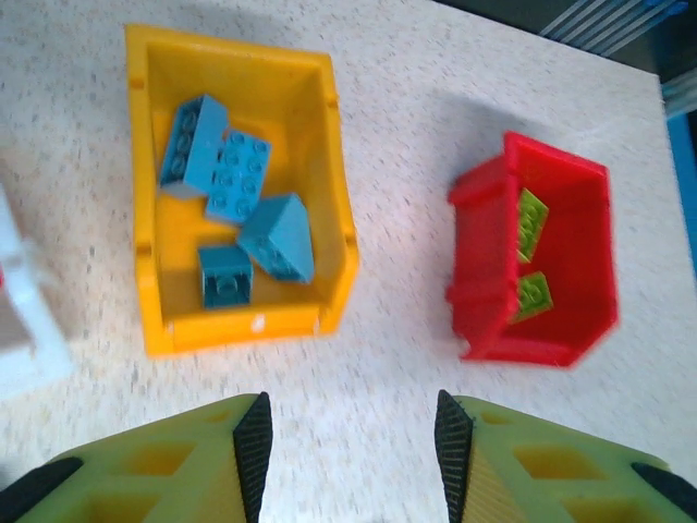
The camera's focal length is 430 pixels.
<question>Can you tell me whether the blue lego at (274, 236) or the yellow bin at (277, 93) is closer to the gripper's fingertips?</question>
<answer>the blue lego</answer>
<question>Horizontal centring check: should the blue brick at (225, 266) move left or right, with the camera held still?</question>
<answer>right</answer>
<question>For reaching the blue brick at (225, 266), does the yellow bin at (277, 93) go up or down in the picture?</question>
<answer>down</answer>
